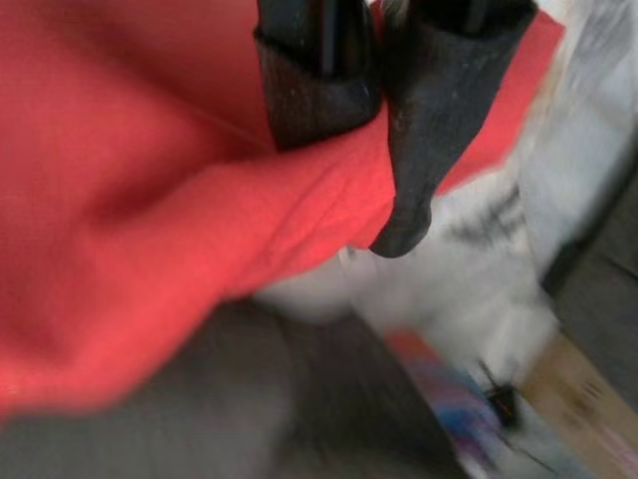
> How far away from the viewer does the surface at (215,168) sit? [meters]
0.062
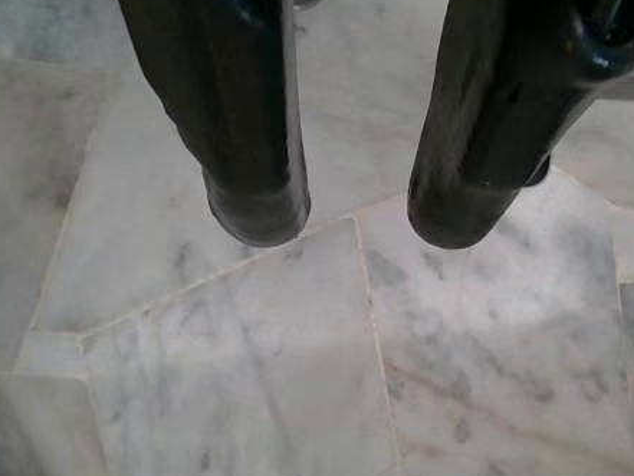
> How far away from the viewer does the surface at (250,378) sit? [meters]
0.636
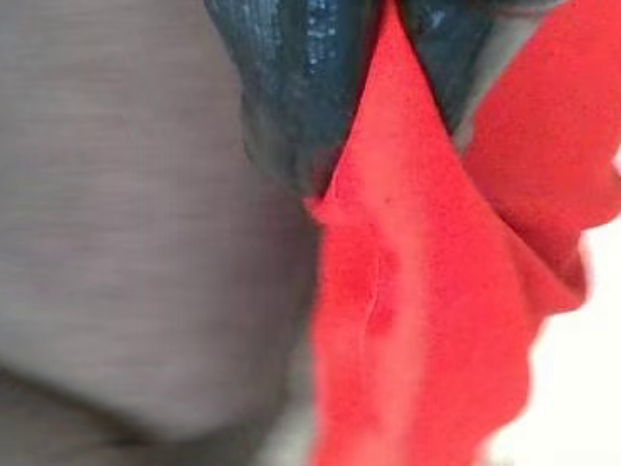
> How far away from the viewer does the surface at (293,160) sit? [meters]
0.071
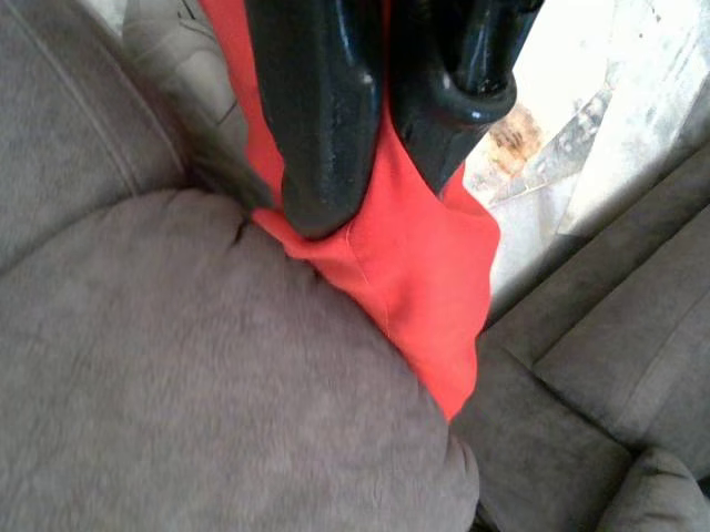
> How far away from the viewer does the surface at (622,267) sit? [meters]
0.884
